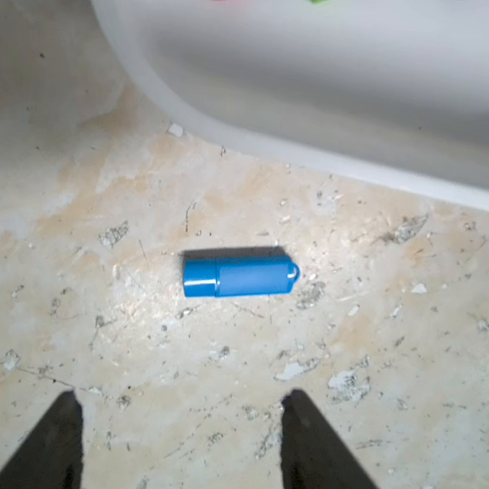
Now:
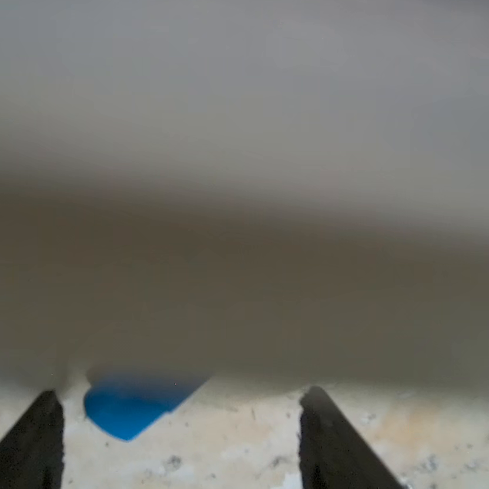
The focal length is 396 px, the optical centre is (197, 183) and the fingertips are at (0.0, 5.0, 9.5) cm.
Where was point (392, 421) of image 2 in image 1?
[344, 329]
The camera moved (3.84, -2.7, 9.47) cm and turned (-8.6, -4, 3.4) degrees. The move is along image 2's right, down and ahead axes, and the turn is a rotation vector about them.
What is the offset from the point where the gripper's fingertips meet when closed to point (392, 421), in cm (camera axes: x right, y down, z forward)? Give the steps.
Same point in image 1: (344, 329)
Lens distortion: small
Corrected for the turn = (344, 329) rotated by (8.6, 4, -3.4) degrees = (376, 258)
Parallax in y = 258 - 421 = -163 px
Pixels from centre = 258 - 183 = 75 px
Depth = (focal length * move down - pixels from centre * move ahead) / parallax = (396 * (-2.7) - 75 * 9.47) / (-163) = (-1069.2 - 710.25) / (-163) = -1779.45 / (-163) = 10.9 cm
Right of the camera ≈ 5.4 cm
Down from the camera ≈ 6.2 cm
From the fingertips = (right, down, depth) - fingertips = (5.4, 6.2, 10.9) - (0.0, 5.0, 9.5) = (5.4, 1.2, 1.4) cm
Would the fingertips close on that exact spot? no
